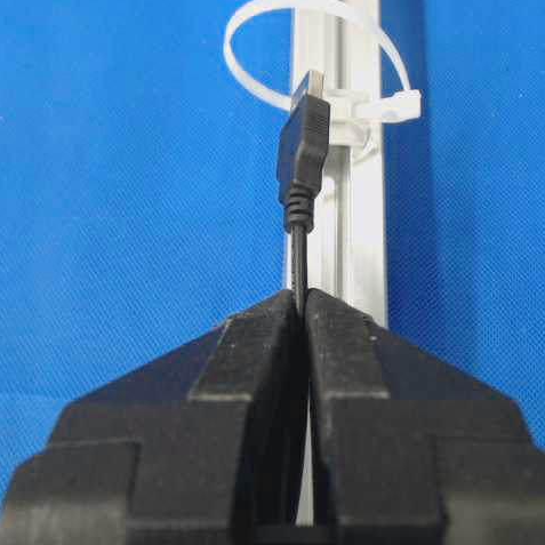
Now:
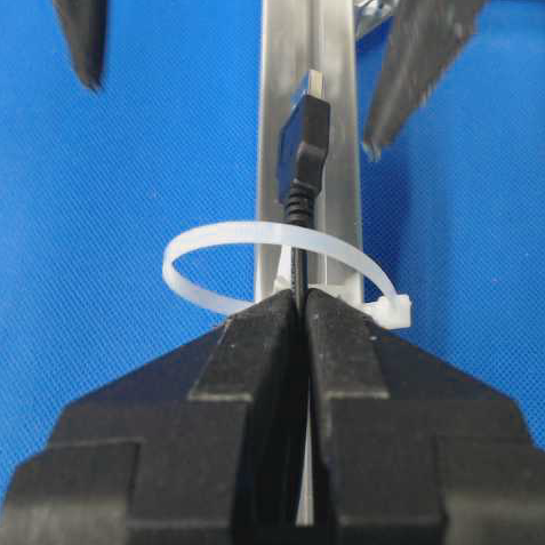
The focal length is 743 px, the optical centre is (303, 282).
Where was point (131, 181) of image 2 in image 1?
[184, 31]
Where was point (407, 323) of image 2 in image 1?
[415, 113]
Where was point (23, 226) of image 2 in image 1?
[94, 64]
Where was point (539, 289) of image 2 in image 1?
[529, 123]
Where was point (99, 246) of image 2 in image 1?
[158, 80]
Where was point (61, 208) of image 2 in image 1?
[125, 50]
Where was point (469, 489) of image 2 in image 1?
on the gripper
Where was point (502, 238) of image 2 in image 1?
[498, 83]
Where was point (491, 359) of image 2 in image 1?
[487, 174]
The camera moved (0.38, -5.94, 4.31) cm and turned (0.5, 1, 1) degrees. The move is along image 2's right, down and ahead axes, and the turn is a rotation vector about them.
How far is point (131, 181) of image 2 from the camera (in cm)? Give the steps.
In image 1: (184, 31)
Lens distortion: small
With the camera's turn undone = (184, 31) rotated by (-0.5, -1, -1) degrees = (167, 40)
Parallax in y = 40 - 181 = -141 px
Pixels from centre = 40 - 282 = -242 px
Depth = (focal length * move down - pixels from centre * move ahead) / parallax = (743 * (-5.94) - (-242) * 4.31) / (-141) = (-4413.42 - (-1043.02)) / (-141) = -3370.4 / (-141) = 23.9 cm
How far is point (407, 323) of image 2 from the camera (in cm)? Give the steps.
In image 1: (415, 113)
Lens distortion: small
With the camera's turn undone = (415, 113) rotated by (-0.5, -1, -1) degrees = (399, 118)
Parallax in y = 118 - 323 = -205 px
Pixels from centre = 118 - 282 = -164 px
Depth = (focal length * move down - pixels from centre * move ahead) / parallax = (743 * (-5.94) - (-164) * 4.31) / (-205) = (-4413.42 - (-706.84)) / (-205) = -3706.58 / (-205) = 18.1 cm
